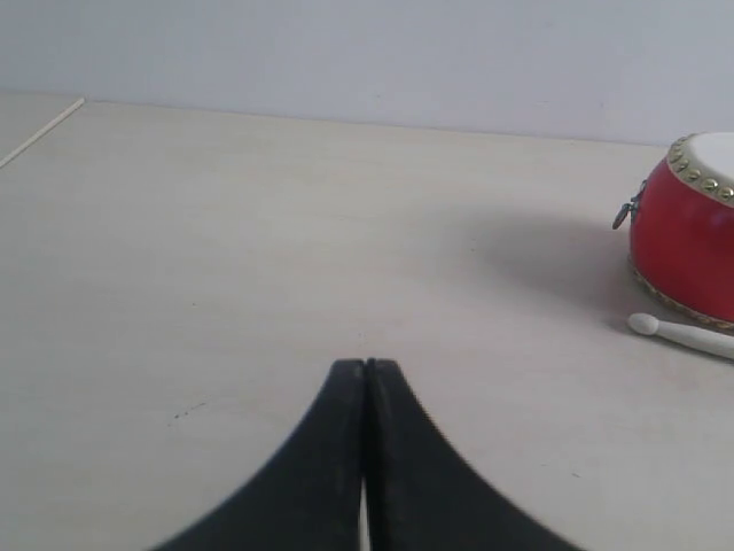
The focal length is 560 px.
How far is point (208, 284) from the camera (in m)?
0.42
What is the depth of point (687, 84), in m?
0.64
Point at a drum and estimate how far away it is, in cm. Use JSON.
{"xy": [688, 235], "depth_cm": 38.5}
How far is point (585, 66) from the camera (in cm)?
63.2
